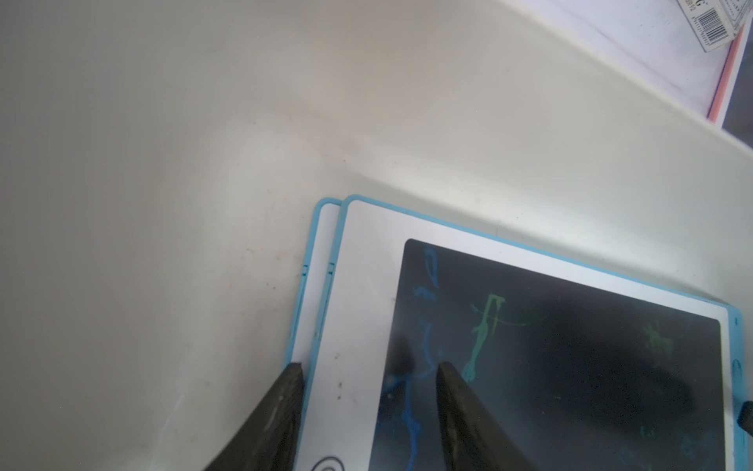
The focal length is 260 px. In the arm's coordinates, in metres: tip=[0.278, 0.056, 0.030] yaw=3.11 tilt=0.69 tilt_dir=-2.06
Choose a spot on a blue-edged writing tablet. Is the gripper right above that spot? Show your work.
Blue-edged writing tablet: at (530, 346)
Spot straight below the gripper: (369, 375)
Gap right in the image: about 0.077 m
Gap up in the image: about 0.003 m
Image right, in the arm's axes = (cos(yaw), sin(yaw)) = (cos(3.11), sin(3.11)) = (-1.000, 0.032)
Image up, in the arm's axes = (-sin(yaw), cos(yaw)) = (-0.032, -1.000)
Move = gap right * image right + gap up * image up = 0.077 * (-1.000, 0.032) + 0.003 * (-0.032, -1.000) = (-0.077, -0.001) m
Goal = tip + move = (0.278, 0.056) + (-0.077, -0.001) = (0.201, 0.055) m
Distance to move = sqrt((-0.077)^2 + (-0.001)^2) = 0.077 m
Lined up (within 0.02 m)? 0.077 >= 0.02, so no
